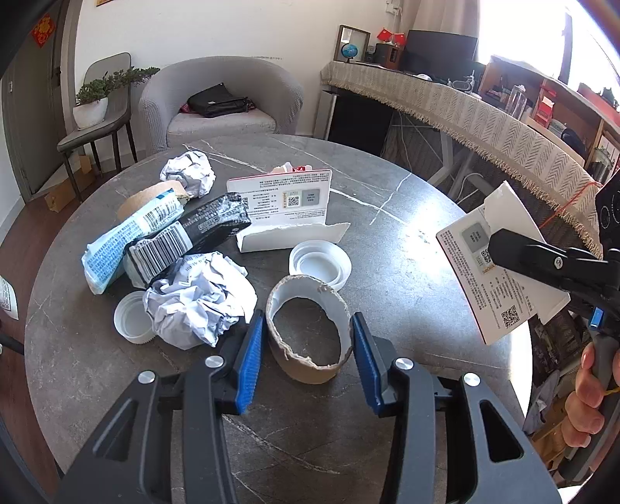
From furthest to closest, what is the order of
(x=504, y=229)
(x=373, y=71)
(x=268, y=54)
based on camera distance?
(x=268, y=54), (x=373, y=71), (x=504, y=229)

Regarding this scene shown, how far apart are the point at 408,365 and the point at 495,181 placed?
3.600 ft

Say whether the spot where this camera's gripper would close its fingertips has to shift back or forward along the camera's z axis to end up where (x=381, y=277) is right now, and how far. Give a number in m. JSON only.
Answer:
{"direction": "forward", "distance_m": 0.035}

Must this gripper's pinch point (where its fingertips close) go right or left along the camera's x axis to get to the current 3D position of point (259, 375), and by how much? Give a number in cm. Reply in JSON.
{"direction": "left", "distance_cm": 2.4}

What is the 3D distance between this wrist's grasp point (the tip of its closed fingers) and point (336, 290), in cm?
2.8

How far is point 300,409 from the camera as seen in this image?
98mm

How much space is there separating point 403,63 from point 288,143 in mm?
1571

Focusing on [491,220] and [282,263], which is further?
[282,263]

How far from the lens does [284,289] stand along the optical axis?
0.129 meters

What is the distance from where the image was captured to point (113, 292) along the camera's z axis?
0.119 m

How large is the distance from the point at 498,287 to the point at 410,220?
0.137 meters

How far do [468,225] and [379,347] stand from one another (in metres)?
0.086

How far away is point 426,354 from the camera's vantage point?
126mm

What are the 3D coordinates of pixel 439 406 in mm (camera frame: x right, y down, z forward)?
(45, 51, 60)

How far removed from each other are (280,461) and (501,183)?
1.140 meters

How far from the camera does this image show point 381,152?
1570 millimetres

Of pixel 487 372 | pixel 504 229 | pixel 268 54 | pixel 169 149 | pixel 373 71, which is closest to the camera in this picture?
pixel 504 229

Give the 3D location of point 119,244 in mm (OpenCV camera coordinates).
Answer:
(-91, -6, 89)

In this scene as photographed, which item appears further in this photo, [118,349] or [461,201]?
[461,201]

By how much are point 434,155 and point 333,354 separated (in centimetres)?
147.3

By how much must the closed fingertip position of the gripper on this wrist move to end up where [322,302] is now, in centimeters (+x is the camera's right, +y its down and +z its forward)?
(0.9, -0.8, 0.7)

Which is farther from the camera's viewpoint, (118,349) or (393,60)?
(393,60)

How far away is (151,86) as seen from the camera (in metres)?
0.623

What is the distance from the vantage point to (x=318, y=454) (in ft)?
0.271

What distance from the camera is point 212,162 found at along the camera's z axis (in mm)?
253

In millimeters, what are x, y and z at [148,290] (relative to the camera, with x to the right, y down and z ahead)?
(-77, 16, 95)

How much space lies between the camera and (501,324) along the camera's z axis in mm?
97
